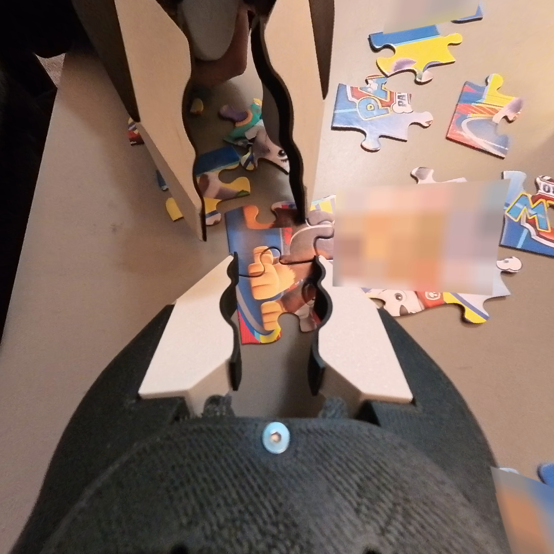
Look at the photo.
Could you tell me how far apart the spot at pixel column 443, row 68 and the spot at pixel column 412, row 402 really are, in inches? 10.3
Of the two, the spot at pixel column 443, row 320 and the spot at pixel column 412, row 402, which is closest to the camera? spot at pixel column 412, row 402
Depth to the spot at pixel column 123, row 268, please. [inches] 6.2
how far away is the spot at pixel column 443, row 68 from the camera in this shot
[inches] 7.5
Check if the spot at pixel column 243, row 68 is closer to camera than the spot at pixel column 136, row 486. No
